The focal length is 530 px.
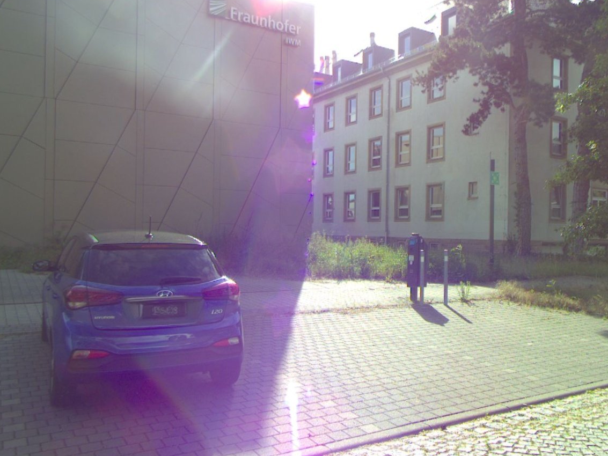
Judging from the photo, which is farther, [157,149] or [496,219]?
[496,219]

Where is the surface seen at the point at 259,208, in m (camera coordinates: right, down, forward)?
(-1.68, -0.70, 20.12)

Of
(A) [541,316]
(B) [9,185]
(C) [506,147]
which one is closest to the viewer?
(A) [541,316]

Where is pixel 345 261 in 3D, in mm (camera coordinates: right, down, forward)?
(1250, 958, 15621)

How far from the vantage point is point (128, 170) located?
58.0 ft

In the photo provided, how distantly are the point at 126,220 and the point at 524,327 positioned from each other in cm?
1328

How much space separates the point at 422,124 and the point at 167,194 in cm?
1928

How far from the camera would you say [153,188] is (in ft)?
59.4

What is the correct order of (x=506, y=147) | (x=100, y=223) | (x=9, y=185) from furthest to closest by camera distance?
(x=506, y=147), (x=100, y=223), (x=9, y=185)

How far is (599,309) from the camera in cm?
1022

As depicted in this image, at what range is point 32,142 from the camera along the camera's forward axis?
1620 centimetres

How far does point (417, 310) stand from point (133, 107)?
1233cm

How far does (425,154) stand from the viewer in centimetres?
3227

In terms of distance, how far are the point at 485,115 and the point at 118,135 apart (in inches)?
768

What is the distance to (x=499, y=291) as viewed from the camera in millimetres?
12160

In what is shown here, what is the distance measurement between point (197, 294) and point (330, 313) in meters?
4.55

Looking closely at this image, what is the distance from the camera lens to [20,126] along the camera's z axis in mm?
16042

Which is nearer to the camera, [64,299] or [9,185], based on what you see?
[64,299]

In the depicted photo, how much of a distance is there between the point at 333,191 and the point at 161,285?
36.7m

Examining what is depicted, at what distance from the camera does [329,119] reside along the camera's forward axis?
43961mm

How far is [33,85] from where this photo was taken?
16.2 metres

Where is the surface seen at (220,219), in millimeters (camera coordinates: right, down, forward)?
(-3048, -319, 19375)

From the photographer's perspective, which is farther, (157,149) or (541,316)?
(157,149)
